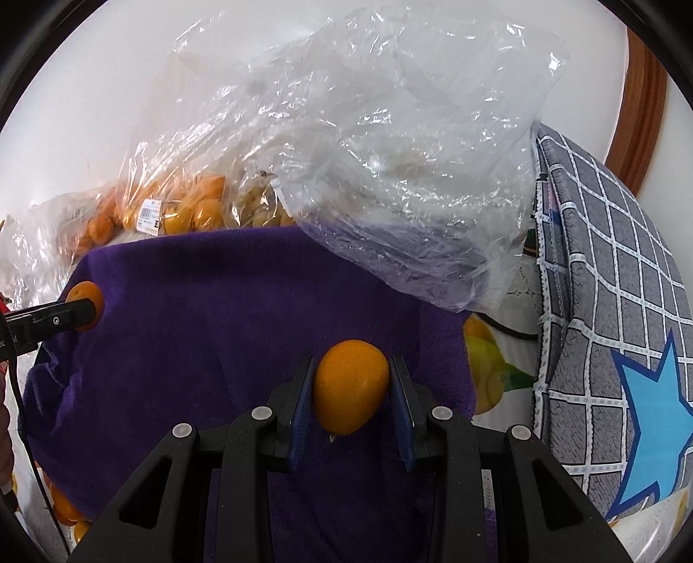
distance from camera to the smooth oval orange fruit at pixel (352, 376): 99 mm
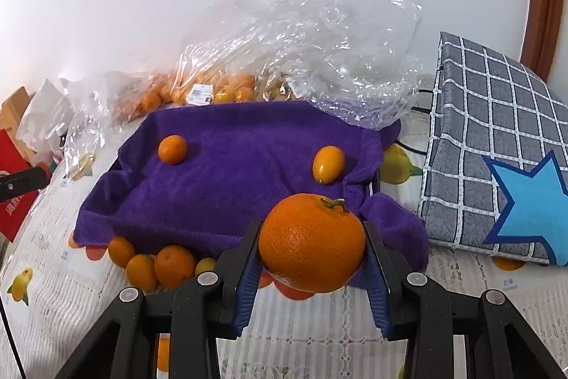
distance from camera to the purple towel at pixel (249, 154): 323 mm
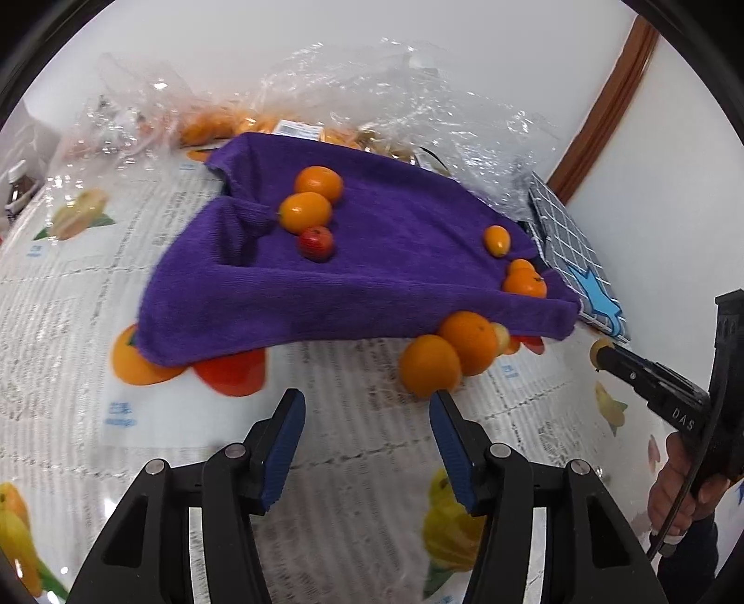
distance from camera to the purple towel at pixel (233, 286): 113 mm
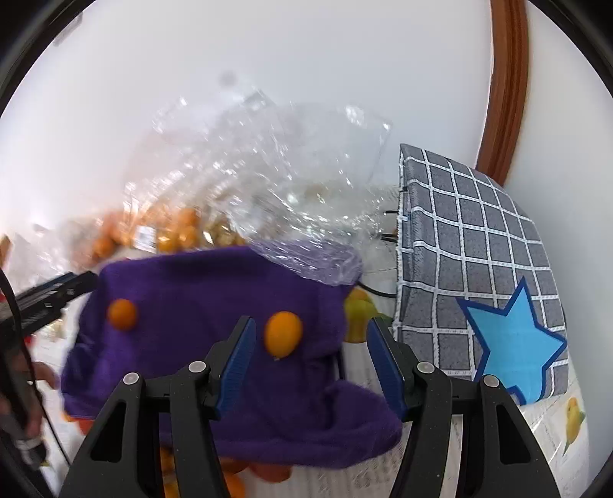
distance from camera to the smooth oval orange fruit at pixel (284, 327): 194 mm
